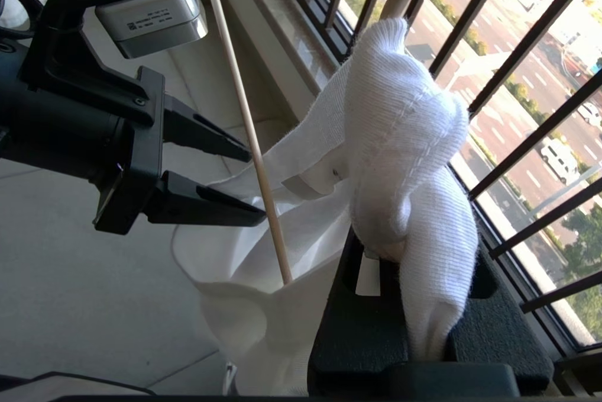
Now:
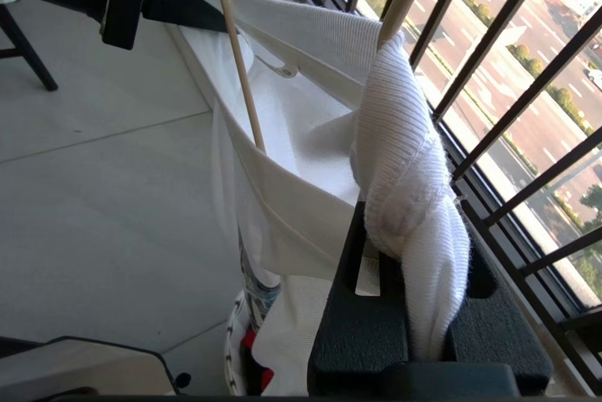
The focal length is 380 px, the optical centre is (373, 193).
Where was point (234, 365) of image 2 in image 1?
out of view
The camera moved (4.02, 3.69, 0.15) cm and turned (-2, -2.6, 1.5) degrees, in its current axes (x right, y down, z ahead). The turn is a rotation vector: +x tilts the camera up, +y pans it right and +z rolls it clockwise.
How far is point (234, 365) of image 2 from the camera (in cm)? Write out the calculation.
Match in image 1: out of view, so can't triangulate
Depth ≈ 60.1 cm
